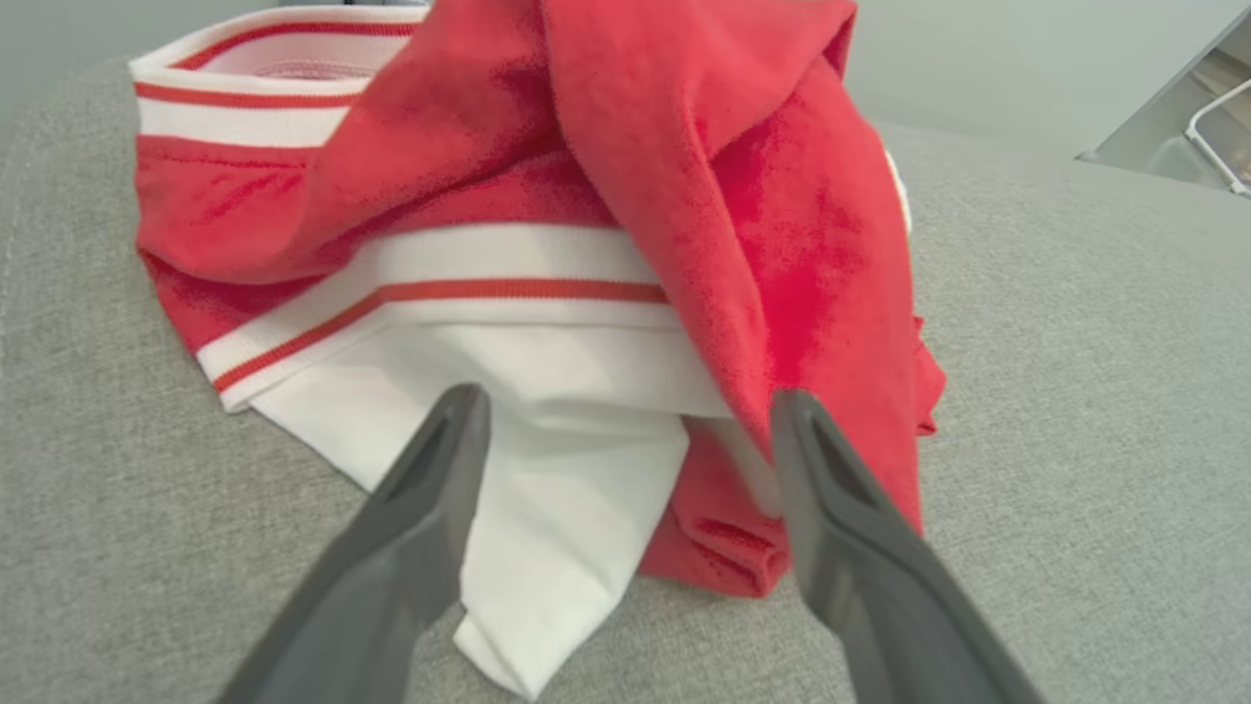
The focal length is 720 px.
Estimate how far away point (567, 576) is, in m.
0.142
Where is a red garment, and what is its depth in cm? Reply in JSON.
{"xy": [598, 96], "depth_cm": 10.4}
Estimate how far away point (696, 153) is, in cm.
10.2
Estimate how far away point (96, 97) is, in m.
0.220
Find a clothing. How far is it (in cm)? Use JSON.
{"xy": [539, 196], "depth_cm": 12.6}
